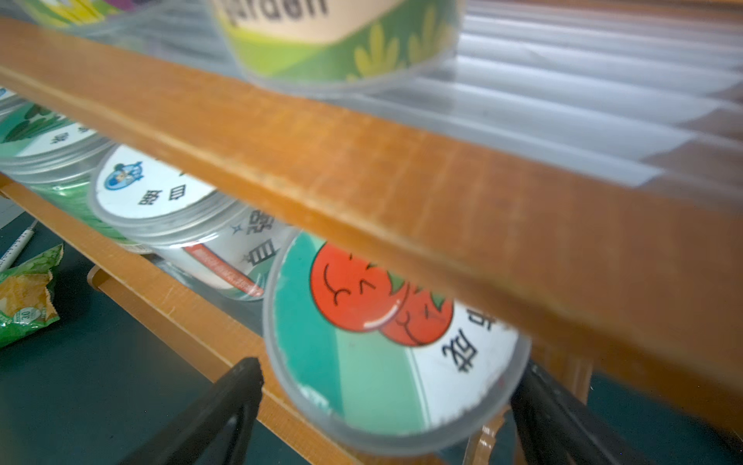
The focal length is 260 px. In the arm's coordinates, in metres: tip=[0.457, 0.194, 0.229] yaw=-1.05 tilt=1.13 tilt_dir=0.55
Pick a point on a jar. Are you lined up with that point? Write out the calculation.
Jar: pixel (398, 369)
Going straight down, the gripper lands at: (382, 374)
Error right in the image ≈ 0.006 m
Error up in the image ≈ -0.006 m
Image right, in the arm's axes = (cos(yaw), sin(yaw)) = (cos(-1.05), sin(-1.05)) = (0.498, -0.867)
Image up, in the arm's axes = (-sin(yaw), cos(yaw)) = (0.867, 0.498)
Move = error right × image right + error up × image up = 0.006 × (0.498, -0.867) + (-0.006) × (0.867, 0.498) = (-0.002, -0.008) m
New position = tip + move = (0.457, 0.194) + (-0.002, -0.008) = (0.455, 0.186) m
Distance to move = √((-0.002)² + (-0.008)²) = 0.008 m
Lined up (within 0.02 m)? 0.008 < 0.02, so yes
